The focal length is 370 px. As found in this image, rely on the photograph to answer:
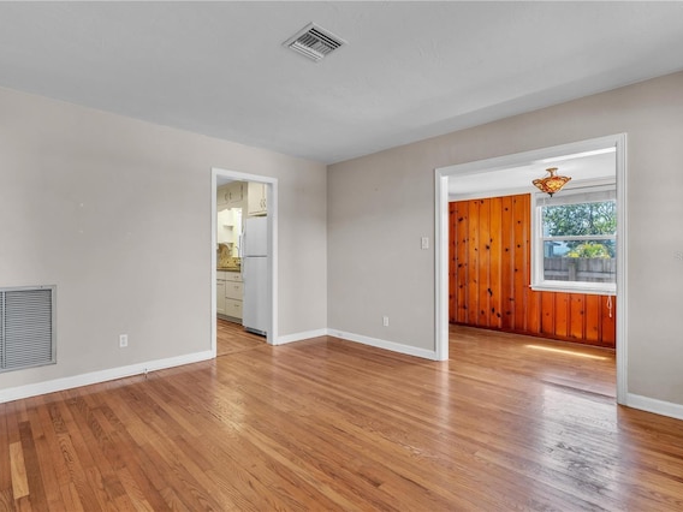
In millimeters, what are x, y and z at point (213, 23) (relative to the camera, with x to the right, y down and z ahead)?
(-730, -1325, 2075)

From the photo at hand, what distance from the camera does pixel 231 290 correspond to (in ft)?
20.8

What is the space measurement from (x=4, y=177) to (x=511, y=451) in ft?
13.6

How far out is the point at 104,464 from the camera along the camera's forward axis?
2.01 meters

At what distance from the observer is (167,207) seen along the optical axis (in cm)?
376

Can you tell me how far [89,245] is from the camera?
3.26 m

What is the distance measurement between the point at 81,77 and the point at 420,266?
11.8 feet

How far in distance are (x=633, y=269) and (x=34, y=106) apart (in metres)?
4.97

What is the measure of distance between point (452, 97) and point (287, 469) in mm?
3006

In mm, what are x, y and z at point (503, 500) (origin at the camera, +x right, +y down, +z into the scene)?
(765, 1159, 1760)

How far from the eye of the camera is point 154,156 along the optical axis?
3669 mm

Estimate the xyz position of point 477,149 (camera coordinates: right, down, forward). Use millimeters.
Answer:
(1398, -1093, 3805)

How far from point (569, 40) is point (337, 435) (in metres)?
2.87

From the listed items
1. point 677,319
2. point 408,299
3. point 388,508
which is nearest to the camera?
point 388,508

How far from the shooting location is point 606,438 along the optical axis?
7.81ft

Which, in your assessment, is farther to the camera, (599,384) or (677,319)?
(599,384)

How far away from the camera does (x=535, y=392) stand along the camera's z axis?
320 cm

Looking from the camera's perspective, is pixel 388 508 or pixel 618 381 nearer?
pixel 388 508

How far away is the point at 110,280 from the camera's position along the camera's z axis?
337 centimetres

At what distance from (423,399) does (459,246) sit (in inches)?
164

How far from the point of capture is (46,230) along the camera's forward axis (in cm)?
303

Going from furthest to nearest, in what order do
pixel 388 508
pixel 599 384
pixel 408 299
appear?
pixel 408 299, pixel 599 384, pixel 388 508

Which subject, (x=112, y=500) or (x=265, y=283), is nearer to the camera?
(x=112, y=500)
